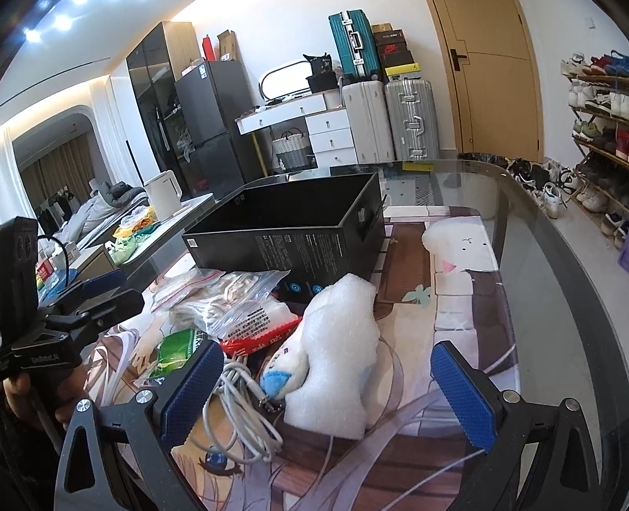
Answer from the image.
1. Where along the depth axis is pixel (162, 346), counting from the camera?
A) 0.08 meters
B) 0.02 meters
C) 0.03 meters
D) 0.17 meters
D
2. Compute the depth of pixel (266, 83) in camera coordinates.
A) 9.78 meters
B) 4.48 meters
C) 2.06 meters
C
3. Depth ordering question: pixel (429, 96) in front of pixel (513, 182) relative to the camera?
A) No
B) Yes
A
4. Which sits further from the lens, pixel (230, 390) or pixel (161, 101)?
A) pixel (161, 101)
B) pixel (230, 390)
A
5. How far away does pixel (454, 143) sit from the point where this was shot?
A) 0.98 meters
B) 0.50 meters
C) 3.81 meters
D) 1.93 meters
D
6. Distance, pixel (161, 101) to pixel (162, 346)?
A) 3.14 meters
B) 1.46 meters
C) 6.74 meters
A
